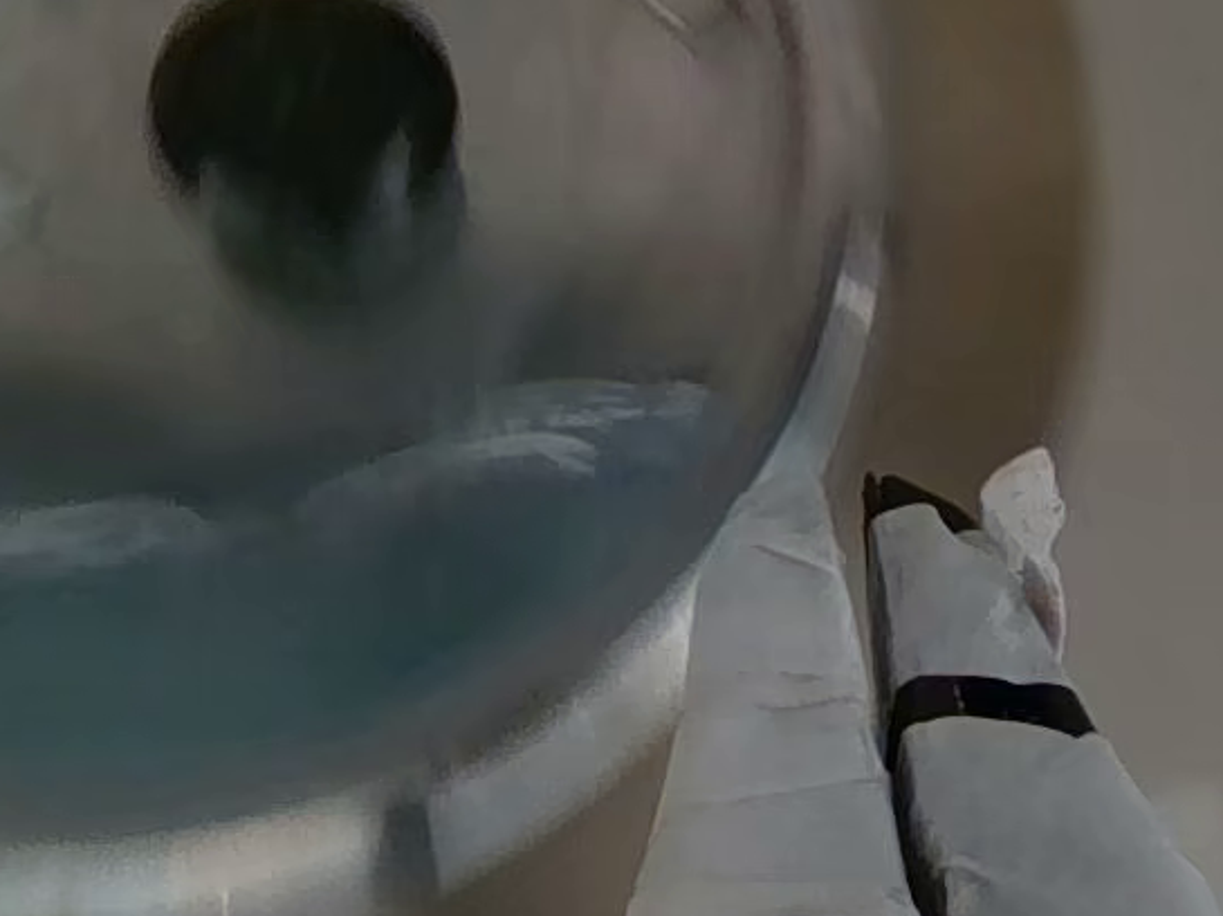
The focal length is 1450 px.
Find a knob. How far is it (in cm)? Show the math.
Position in the image: (304, 111)
Edges: (152, 155), (459, 141)
Apparent size = sqrt((459 - 152)**2 + (155 - 141)**2) = 307 px
True size ~ 4.8 cm
Distance from the camera = focal length * true size / apparent size = 1450 * 4.8 / 307 = 22.7 cm
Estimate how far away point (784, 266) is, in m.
0.238
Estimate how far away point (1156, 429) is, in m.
0.246
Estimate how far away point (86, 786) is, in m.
0.214
